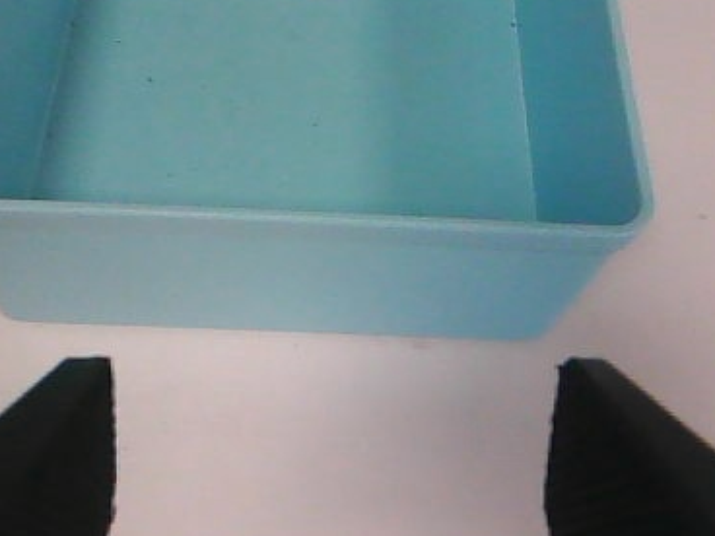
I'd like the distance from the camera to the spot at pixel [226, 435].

365mm

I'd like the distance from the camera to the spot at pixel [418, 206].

408mm

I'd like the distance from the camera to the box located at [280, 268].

325mm

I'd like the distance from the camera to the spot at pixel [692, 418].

381mm

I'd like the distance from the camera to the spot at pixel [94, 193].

404mm

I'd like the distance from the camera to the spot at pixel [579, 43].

365mm

